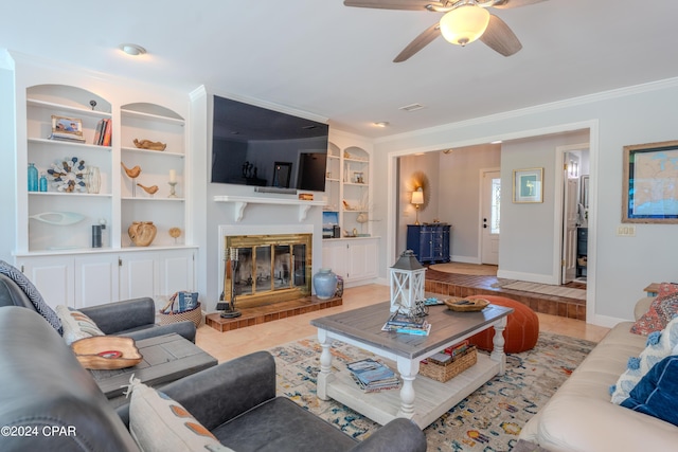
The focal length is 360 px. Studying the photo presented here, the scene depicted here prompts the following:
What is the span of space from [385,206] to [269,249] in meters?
2.38

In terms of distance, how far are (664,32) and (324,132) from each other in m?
3.46

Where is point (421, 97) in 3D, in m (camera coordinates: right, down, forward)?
(0.93, -1.45, 4.08)

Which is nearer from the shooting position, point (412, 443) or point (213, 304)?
point (412, 443)

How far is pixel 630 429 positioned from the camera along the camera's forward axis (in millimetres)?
1075

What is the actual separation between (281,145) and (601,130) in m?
3.61

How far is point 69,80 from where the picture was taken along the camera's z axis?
11.2 feet

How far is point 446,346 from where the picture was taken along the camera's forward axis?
2006 mm

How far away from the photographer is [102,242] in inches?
145

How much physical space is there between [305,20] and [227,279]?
9.07 feet

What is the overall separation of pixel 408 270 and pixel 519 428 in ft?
3.49

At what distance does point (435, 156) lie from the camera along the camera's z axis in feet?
26.6

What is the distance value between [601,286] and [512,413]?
2593 mm

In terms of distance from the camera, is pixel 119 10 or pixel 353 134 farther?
pixel 353 134

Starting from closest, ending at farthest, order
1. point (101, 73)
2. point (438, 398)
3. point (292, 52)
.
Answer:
point (438, 398) → point (292, 52) → point (101, 73)

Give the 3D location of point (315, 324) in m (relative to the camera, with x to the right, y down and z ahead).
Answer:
(-0.15, 0.61, 2.23)

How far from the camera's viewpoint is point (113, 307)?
230cm

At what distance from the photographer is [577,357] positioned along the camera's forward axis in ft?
9.90

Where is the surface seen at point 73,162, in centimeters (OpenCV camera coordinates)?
(-266, -64, 361)

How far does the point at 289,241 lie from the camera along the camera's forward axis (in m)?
4.70

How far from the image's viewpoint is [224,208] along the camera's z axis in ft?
13.4

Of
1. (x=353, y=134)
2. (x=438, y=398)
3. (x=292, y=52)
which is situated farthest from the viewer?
(x=353, y=134)

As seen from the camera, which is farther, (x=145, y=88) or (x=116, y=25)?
(x=145, y=88)
